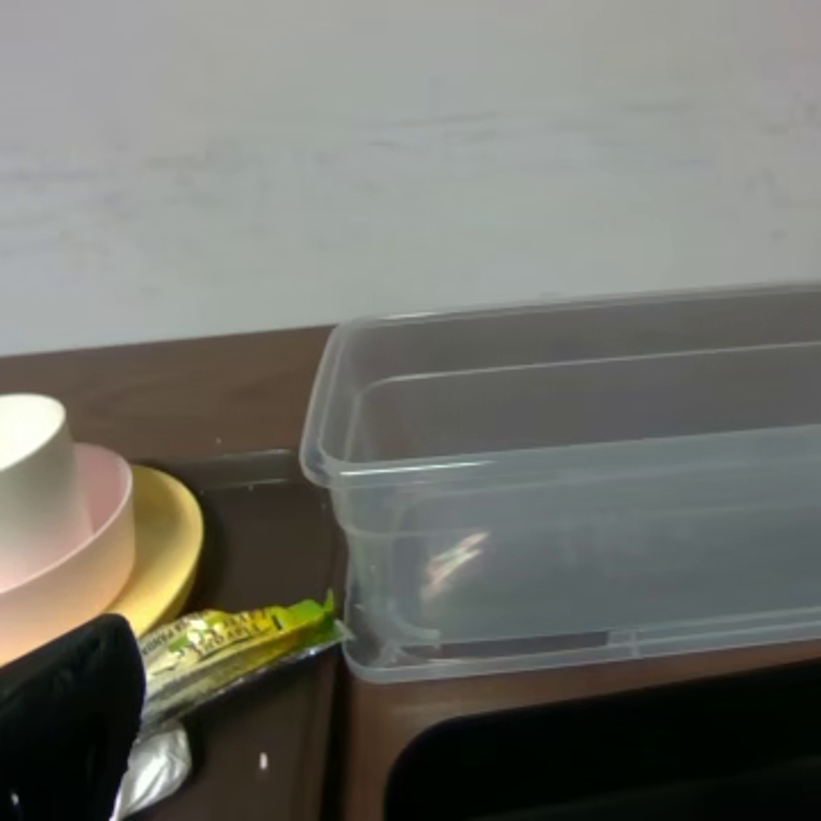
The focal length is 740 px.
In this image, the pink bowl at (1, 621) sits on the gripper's left.
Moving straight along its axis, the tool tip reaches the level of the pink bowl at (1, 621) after 154 millimetres.
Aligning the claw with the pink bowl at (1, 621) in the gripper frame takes 193 millimetres left and 125 millimetres down.
